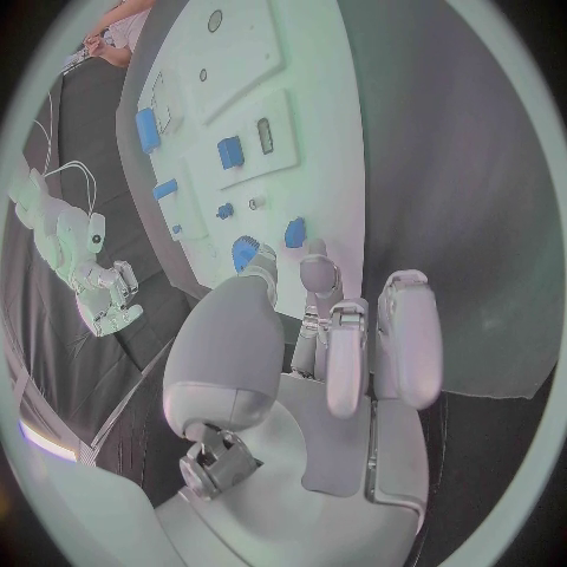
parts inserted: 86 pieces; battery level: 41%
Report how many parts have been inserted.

86 pieces

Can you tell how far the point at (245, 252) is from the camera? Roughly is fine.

~20 cm.

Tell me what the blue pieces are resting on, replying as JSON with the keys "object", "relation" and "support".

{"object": "blue pieces", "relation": "on", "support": "white table"}

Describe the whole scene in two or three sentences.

A wide, round-edged view looks past a grey robot hand to a white tabletop with blue parts and pale boards with cut-outs. A second white robot hand with cables is at the left, in front of dark fabric. Part of a person with their hands together is visible at the top left.

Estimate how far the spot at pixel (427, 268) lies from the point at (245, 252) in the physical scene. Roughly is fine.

~20 cm.

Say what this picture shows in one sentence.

A robot hand with thick grey fingers reaches toward a pale work surface holding several blue pieces and white boards.

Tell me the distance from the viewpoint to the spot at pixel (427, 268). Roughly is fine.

~11 cm.

